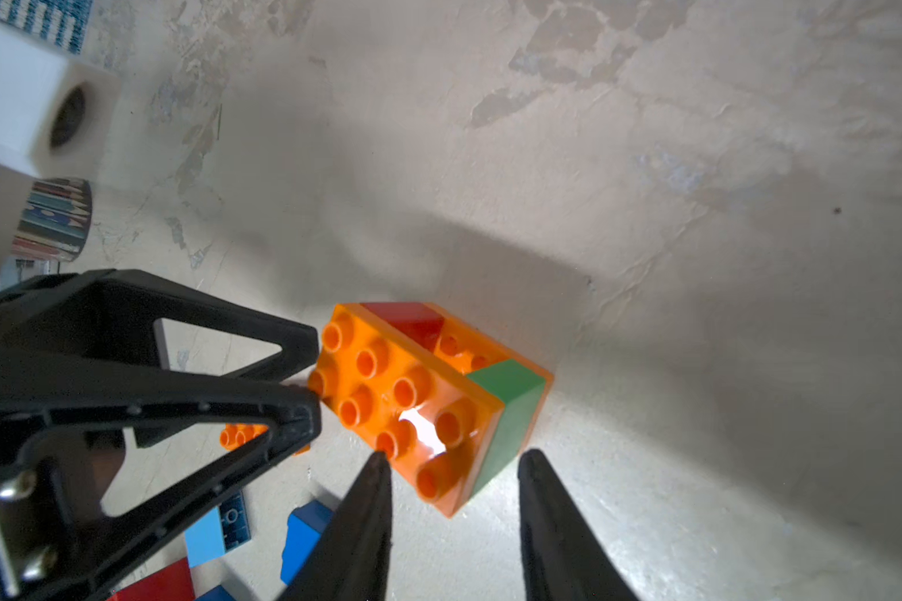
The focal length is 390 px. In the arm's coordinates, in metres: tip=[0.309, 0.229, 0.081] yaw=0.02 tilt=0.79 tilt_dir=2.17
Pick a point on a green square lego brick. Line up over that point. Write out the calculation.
Green square lego brick: pixel (524, 393)
Going straight down, the gripper lands at: (492, 455)
Gap right in the picture ~ 0.003 m
Gap up in the picture ~ 0.015 m
Picture right, in the arm's axes = (cos(yaw), sin(yaw)) = (cos(0.02), sin(0.02)) = (1.000, 0.020)
Picture up, in the arm's axes = (-sin(yaw), cos(yaw)) = (-0.020, 1.000)
Move = gap right * picture right + gap up * picture up = 0.003 * (1.000, 0.020) + 0.015 * (-0.020, 1.000) = (0.003, 0.015) m
Target = tip + move = (0.309, 0.229) + (0.003, 0.015) = (0.312, 0.244) m
Length of the move = sqrt(0.003**2 + 0.015**2) = 0.015 m
Already lined up (within 0.02 m)? 0.015 < 0.02, so yes
